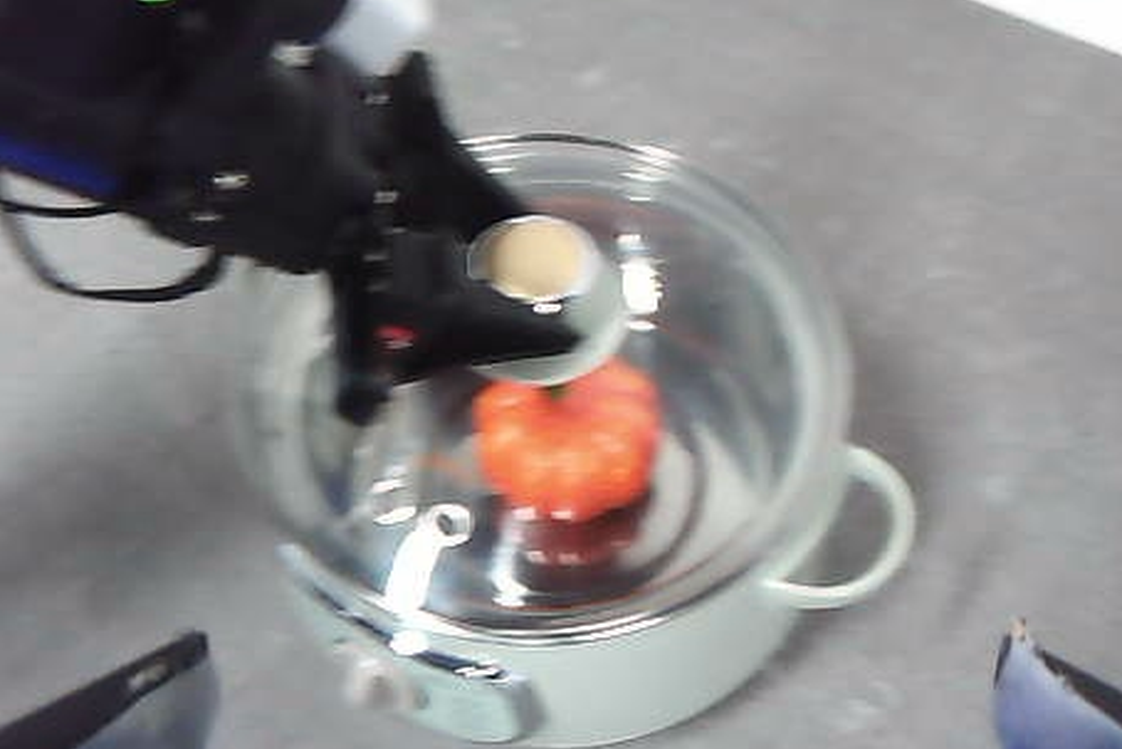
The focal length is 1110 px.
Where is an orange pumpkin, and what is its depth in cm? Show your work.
Pixel: (567, 451)
Edges: (480, 462), (660, 428)
Size in pixels = √((660 − 480)² + (462 − 428)²) = 183 px
True size ≈ 7.7 cm
Depth = focal length × true size / size in pixels = 1110 × 7.7 / 183 = 46.7 cm
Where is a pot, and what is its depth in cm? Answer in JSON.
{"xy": [483, 624], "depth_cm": 38.5}
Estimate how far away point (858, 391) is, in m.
0.593
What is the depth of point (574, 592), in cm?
50.2
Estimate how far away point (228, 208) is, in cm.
33.1
